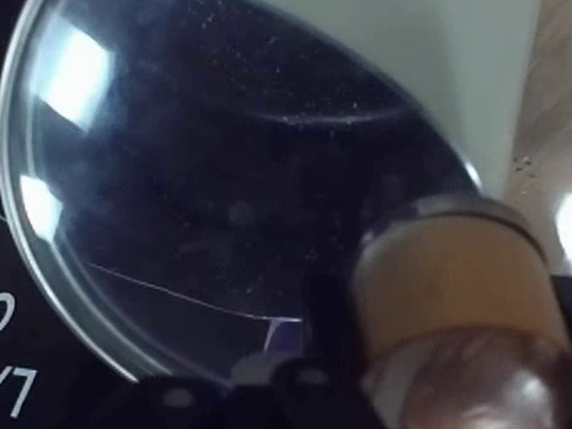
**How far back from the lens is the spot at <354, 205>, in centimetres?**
Approximately 20.6 centimetres.

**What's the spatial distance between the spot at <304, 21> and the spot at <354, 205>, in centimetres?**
Approximately 4.6 centimetres.

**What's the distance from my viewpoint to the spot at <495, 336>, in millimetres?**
Approximately 138 millimetres.

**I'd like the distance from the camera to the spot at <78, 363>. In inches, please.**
Approximately 13.1 inches.

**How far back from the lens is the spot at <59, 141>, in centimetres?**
Approximately 19.6 centimetres.

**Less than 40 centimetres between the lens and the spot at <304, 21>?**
Yes.

